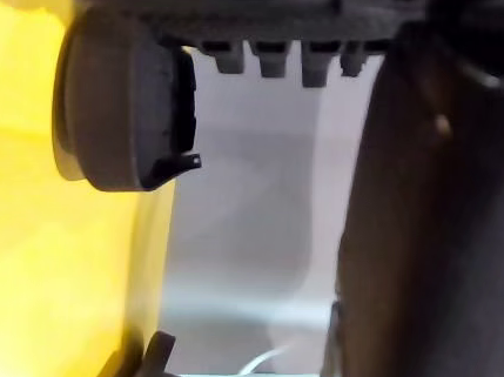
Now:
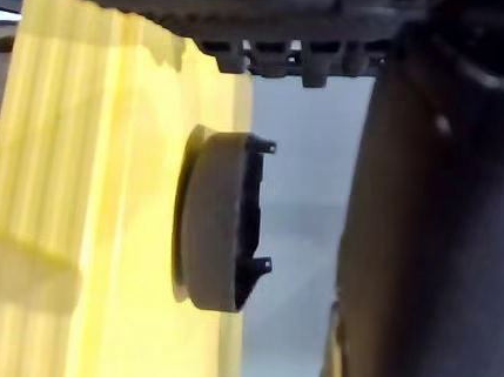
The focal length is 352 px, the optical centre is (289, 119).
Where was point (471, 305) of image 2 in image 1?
on the gripper
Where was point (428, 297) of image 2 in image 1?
on the gripper
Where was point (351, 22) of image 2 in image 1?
on the gripper
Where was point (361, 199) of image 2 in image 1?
on the gripper
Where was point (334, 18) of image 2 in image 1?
on the gripper
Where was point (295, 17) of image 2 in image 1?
on the gripper
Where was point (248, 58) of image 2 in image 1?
on the gripper
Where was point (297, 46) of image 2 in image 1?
on the gripper
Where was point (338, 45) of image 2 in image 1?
on the gripper
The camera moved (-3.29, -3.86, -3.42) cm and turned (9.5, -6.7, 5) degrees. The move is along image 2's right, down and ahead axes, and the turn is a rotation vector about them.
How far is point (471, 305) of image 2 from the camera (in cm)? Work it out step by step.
In image 1: it moves with the camera, so can't triangulate
Depth by eye ~ 4.7 cm
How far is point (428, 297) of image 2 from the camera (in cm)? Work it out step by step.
In image 1: it moves with the camera, so can't triangulate
Depth by eye ~ 5.0 cm
